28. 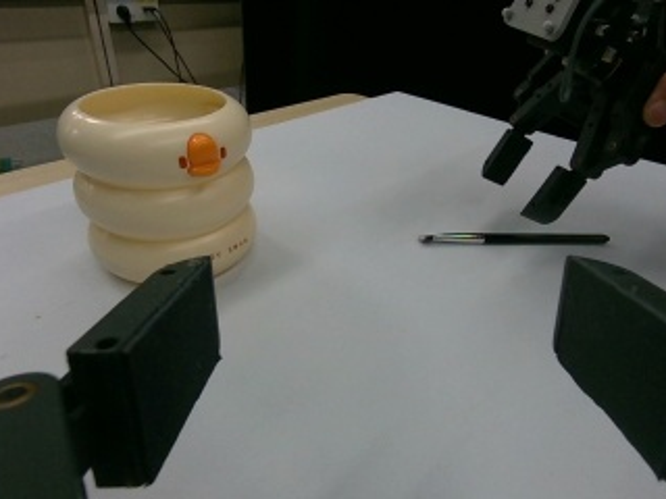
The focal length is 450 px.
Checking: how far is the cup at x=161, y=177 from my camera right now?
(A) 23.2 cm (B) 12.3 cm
(A)
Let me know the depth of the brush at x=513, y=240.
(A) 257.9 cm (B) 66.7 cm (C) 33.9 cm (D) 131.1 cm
(C)
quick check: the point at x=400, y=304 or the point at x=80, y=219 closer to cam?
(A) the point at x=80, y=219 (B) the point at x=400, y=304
(B)
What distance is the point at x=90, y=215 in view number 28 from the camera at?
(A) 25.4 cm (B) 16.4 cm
(A)
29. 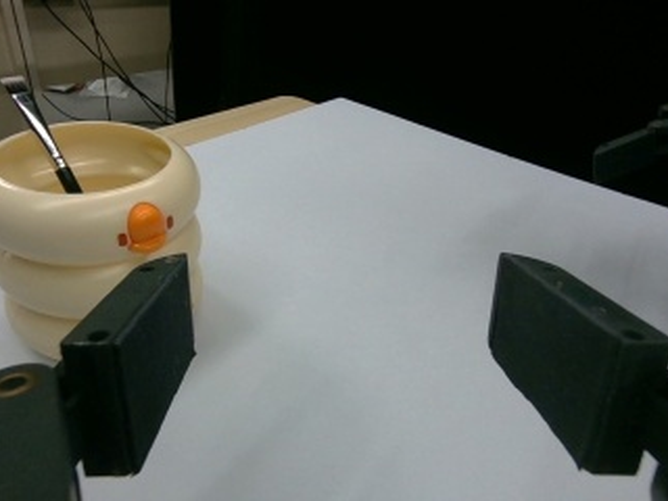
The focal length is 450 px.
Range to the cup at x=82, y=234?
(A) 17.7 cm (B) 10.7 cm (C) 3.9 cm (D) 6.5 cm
(A)
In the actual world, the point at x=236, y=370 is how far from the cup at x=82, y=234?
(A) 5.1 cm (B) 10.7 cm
(B)
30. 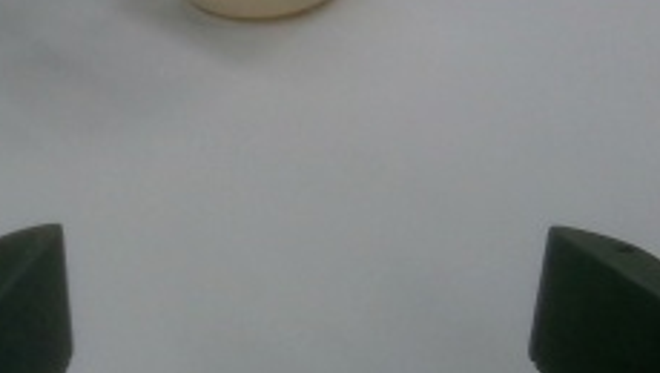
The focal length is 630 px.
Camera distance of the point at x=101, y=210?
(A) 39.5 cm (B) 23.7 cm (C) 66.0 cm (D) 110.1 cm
(B)
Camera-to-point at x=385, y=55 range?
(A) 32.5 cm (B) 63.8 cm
(A)
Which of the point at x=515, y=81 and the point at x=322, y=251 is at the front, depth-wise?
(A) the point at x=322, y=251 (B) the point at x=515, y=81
(A)
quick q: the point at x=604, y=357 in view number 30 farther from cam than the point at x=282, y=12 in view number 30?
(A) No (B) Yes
(A)
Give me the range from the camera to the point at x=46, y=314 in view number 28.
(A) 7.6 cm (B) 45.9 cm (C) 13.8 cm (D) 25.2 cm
(D)
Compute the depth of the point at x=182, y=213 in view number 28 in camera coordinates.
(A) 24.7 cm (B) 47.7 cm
(A)
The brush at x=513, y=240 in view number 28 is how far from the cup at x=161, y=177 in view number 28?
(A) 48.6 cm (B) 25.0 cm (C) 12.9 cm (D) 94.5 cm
(B)
